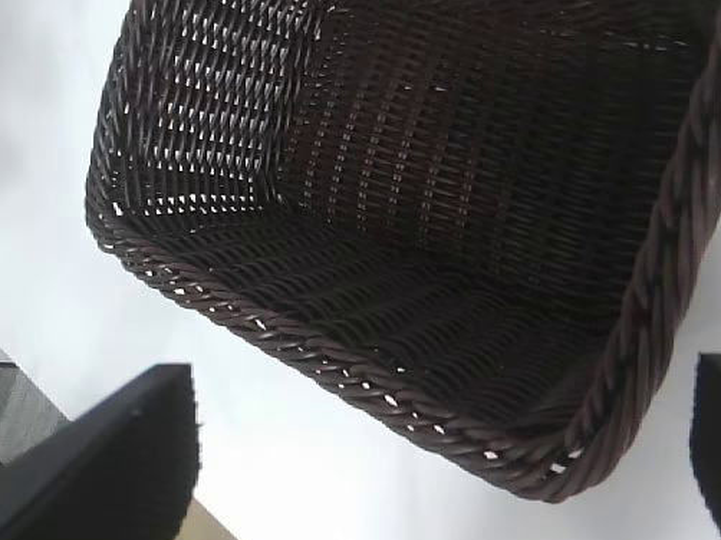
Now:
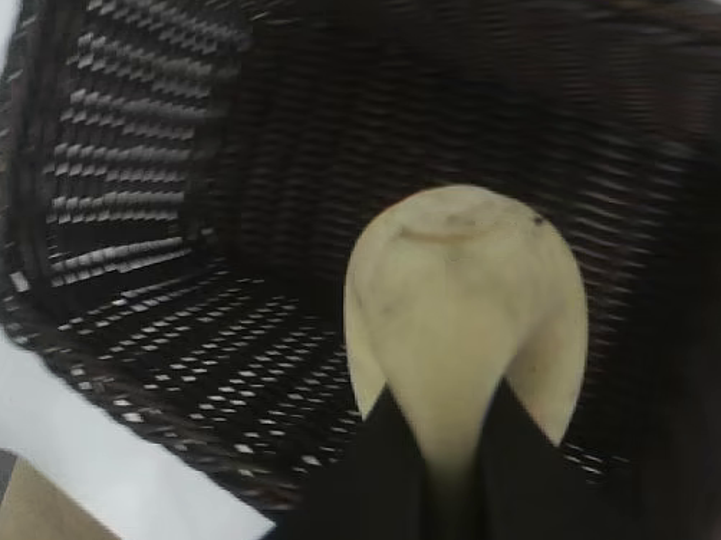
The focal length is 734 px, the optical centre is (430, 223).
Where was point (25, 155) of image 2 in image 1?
[129, 105]
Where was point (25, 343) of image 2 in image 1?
[112, 248]
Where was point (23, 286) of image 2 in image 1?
[120, 212]
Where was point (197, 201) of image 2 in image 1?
[272, 168]
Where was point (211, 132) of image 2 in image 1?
[284, 107]
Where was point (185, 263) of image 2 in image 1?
[258, 214]
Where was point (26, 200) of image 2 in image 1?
[128, 142]
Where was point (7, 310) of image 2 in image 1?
[104, 226]
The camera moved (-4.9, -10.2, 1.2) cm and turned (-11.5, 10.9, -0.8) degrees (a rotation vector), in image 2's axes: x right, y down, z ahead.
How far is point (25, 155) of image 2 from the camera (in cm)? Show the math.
Same point in image 1: (129, 105)
Lens distortion: small
With the camera's turn undone = (129, 105) rotated by (11.5, -10.9, 0.8) degrees = (-73, -82)
Disparity in y = -82 − 155 = -237 px
Pixels from centre = -82 − 223 = -305 px
Depth = (focal length × move down − pixels from centre × move ahead) / disparity = (734 × (-10.2) − (-305) × 1.2) / (-237) = (-7486.8 − (-366)) / (-237) = -7120.8 / (-237) = 30.0 cm
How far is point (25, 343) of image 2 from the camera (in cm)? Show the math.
Same point in image 1: (112, 248)
Lens distortion: small
With the camera's turn undone = (112, 248) rotated by (11.5, -10.9, 0.8) degrees = (-77, 87)
Disparity in y = 87 − 343 = -256 px
Pixels from centre = 87 − 223 = -136 px
Depth = (focal length × move down − pixels from centre × move ahead) / disparity = (734 × (-10.2) − (-136) × 1.2) / (-256) = (-7486.8 − (-163.2)) / (-256) = -7323.6 / (-256) = 28.6 cm
